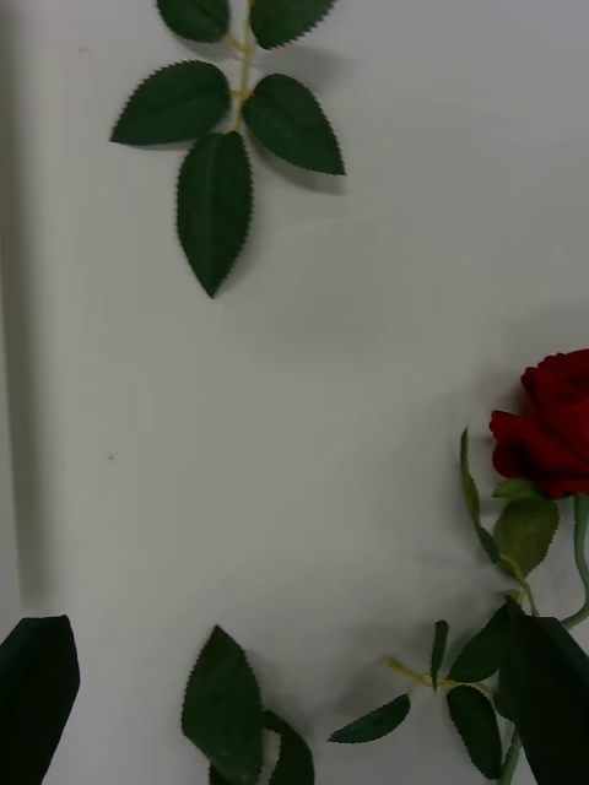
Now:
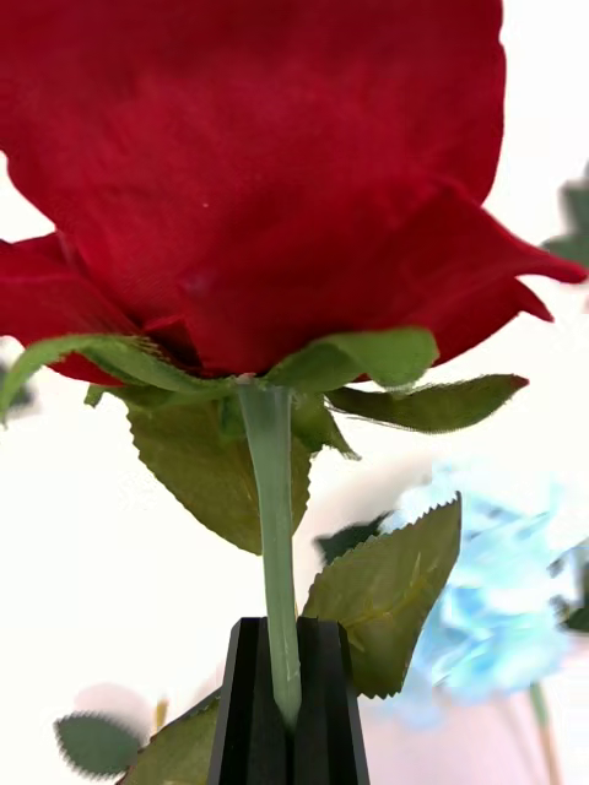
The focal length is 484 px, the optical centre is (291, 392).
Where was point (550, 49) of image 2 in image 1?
out of view
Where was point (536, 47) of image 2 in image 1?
out of view
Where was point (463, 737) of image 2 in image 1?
out of view
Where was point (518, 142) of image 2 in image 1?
out of view
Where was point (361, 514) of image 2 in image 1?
out of view
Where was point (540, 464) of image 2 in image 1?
out of view
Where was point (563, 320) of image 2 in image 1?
out of view
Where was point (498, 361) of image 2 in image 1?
out of view
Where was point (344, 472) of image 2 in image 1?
out of view
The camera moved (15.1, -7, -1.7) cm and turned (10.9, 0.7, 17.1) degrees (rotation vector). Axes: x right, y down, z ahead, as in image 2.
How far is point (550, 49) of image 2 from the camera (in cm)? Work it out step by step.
In image 1: out of view, so can't triangulate
Depth by eye: about 37.0 cm
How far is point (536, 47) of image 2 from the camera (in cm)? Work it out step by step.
In image 1: out of view, so can't triangulate
Depth by eye: about 36.9 cm
